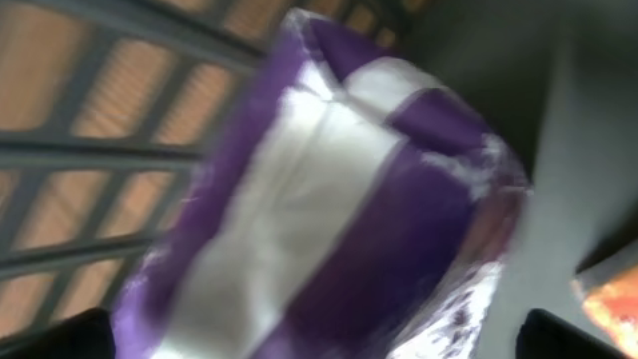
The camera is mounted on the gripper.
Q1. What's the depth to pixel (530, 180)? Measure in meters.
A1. About 0.165 meters

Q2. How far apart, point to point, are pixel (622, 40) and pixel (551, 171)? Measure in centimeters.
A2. About 5.0 centimeters

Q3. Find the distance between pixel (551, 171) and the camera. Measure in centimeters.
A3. About 16.2 centimeters

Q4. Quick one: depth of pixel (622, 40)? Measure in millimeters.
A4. About 151 millimeters

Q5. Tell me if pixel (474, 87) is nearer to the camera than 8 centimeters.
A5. No

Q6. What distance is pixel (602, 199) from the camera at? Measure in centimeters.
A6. About 15.6 centimeters

